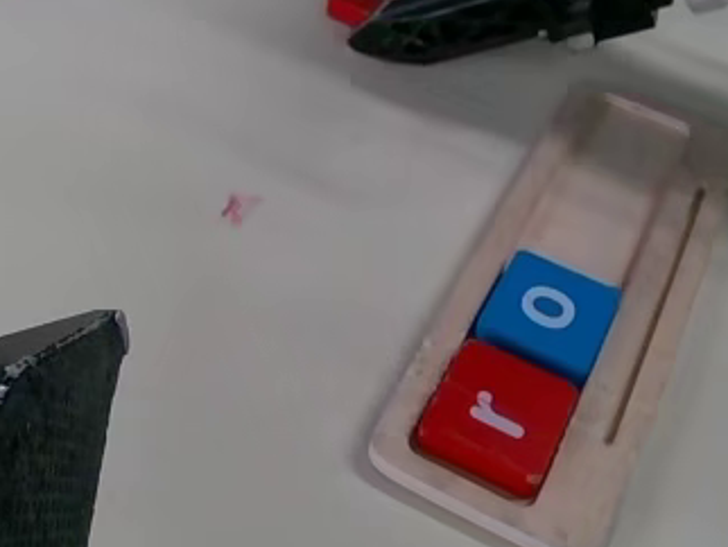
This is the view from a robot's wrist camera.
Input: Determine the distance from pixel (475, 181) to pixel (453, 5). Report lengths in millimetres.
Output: Around 60 mm.
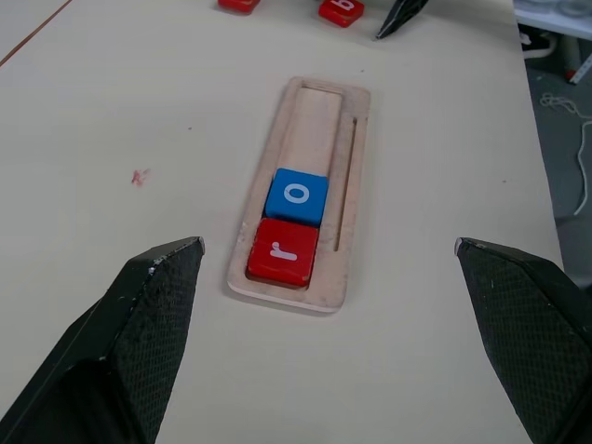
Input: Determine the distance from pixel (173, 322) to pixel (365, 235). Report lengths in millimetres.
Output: Around 139 mm.
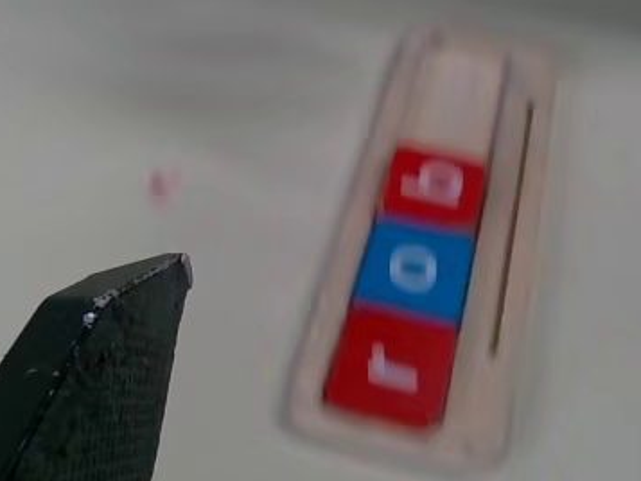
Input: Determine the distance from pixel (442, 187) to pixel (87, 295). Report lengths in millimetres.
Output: Around 156 mm.
